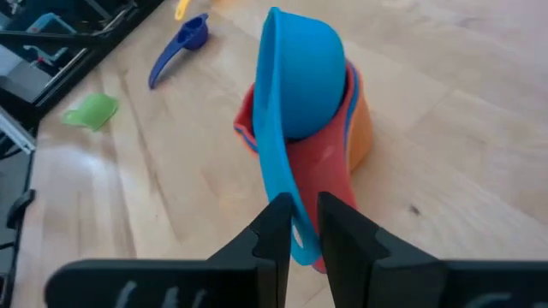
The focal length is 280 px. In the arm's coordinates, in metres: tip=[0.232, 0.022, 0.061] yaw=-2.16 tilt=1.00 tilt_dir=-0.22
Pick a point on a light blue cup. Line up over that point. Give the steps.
Light blue cup: at (300, 81)
Spot straight below the gripper: (356, 244)
Gap right in the picture ≈ 0.005 m (measured in the arm's xy plane; from this camera angle, the point appears left of the landing spot)
Gap up in the picture ≈ 0.057 m
Picture right, in the arm's axes = (cos(yaw), sin(yaw)) = (cos(-2.16), sin(-2.16)) = (-0.556, -0.831)
Picture up, in the arm's axes = (-sin(yaw), cos(yaw)) = (0.831, -0.556)
Move = gap right * picture right + gap up * picture up = 0.005 * (-0.556, -0.831) + 0.057 * (0.831, -0.556) = (0.045, -0.036) m
New position = tip + move = (0.232, 0.022) + (0.045, -0.036) = (0.277, -0.014) m
Length of the move = sqrt(0.045^2 + (-0.036)^2) = 0.058 m
Lined up before the move (within 0.02 m)? 0.058 >= 0.02, so no
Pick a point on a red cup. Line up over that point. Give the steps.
Red cup: at (319, 172)
Spot straight below the gripper: (356, 244)
Gap right in the picture ≈ 0.000 m
Gap up in the picture ≈ 0.024 m
Picture right, in the arm's axes = (cos(yaw), sin(yaw)) = (cos(-2.16), sin(-2.16)) = (-0.556, -0.831)
Picture up, in the arm's axes = (-sin(yaw), cos(yaw)) = (0.831, -0.556)
Move = gap right * picture right + gap up * picture up = 0.000 * (-0.556, -0.831) + 0.024 * (0.831, -0.556) = (0.020, -0.013) m
New position = tip + move = (0.232, 0.022) + (0.020, -0.013) = (0.252, 0.009) m
Length of the move = sqrt(0.020^2 + (-0.013)^2) = 0.024 m
Lined up before the move (within 0.02 m)? 0.024 >= 0.02, so no
